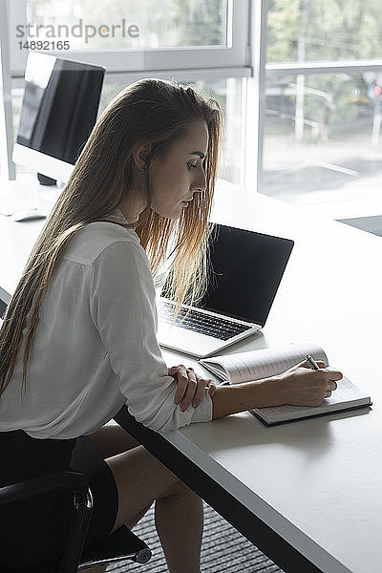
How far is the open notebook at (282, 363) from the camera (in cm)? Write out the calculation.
Edge pixels: (199, 362), (371, 403)
Real size: about 30.9 cm
Apparent size = sqrt((371 - 199)^2 + (403 - 362)^2) = 177 px
Focal length: about 820 px
Depth = focal length * real size / apparent size = 820 * 30.9 / 177 = 143.2 cm
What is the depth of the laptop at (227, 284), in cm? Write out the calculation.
Edge pixels: (241, 229), (194, 358)
Real size: about 28.7 cm
Apparent size = sqrt((241 - 194)^2 + (358 - 229)^2) = 137 px
Depth = focal length * real size / apparent size = 820 * 28.7 / 137 = 171.8 cm
